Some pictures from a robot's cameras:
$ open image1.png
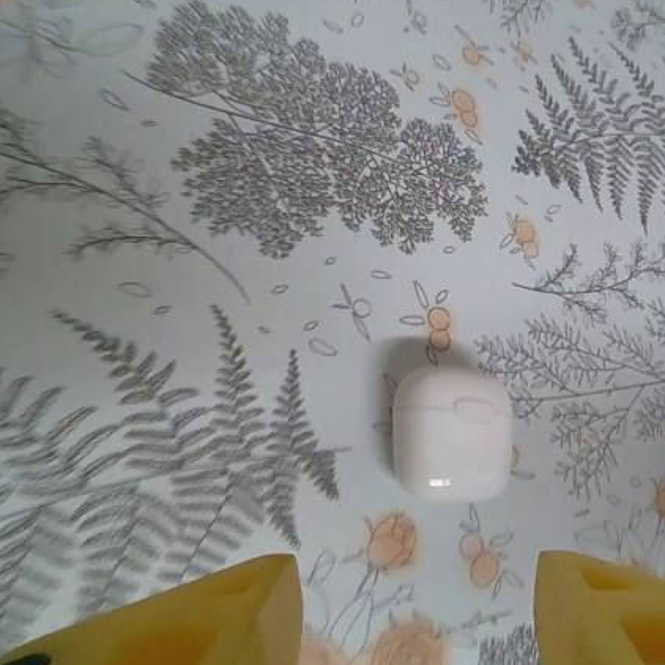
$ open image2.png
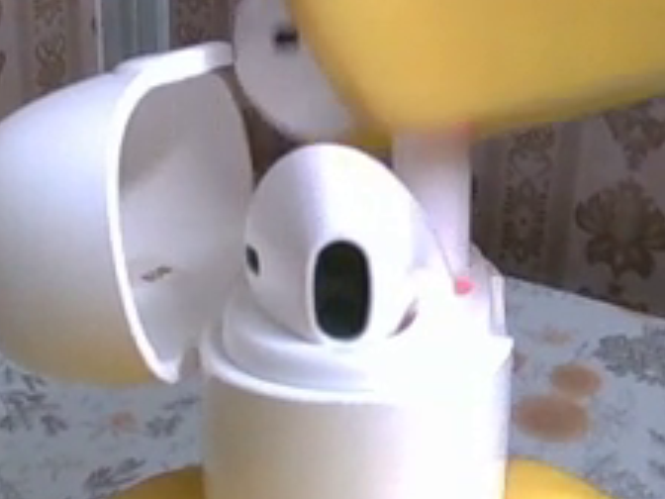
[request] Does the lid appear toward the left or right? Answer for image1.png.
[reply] right
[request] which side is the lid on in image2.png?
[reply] left
